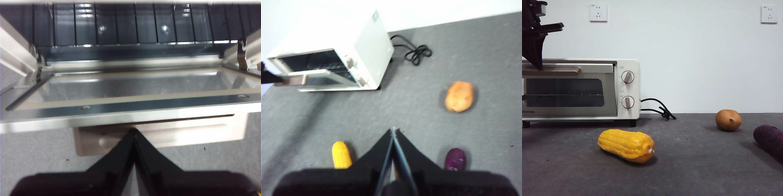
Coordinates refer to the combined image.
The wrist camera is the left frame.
Q: What distance is the oven rack at 134,24 from the camera at? Tell me briefly.
A: About 26.5 cm from the camera.
Q: Range to the point at 84,160? Tell me briefly.
A: Its depth is about 29.1 cm.
Q: Estimate the true distance between the oven rack at 134,24 and the point at 229,91. Tell me briefly.
A: Somewhere around 16.5 cm.
Q: Is the distance from the camera to the point at 209,34 greater than the distance to the point at 229,91?
A: Yes
Q: At what distance from the camera does the point at 248,60 appear? Tell me briefly.
A: I'd say 22.2 cm.
Q: Roughly how far is the point at 45,47 from the point at 84,160 in the actual scene? Tell me briefly.
A: ~17.5 cm
Q: Please determine how far apart the point at 209,34 and the point at 149,64 are. Tell me briefly.
A: About 10.1 cm, straight-line.
Q: How far from the camera would you say the point at 100,35 is? Tell me briefly.
A: That's 25.9 cm.
